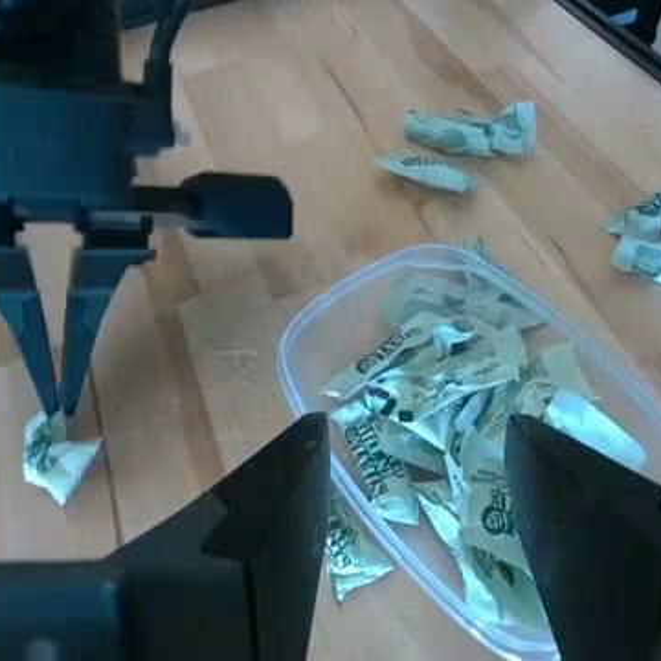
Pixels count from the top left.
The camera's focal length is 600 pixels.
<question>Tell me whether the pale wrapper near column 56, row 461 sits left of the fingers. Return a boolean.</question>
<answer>true</answer>
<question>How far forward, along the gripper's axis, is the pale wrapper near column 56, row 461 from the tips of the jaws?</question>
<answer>about 10 cm</answer>
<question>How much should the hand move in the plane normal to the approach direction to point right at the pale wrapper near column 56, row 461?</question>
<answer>left 13 cm / down 7 cm</answer>
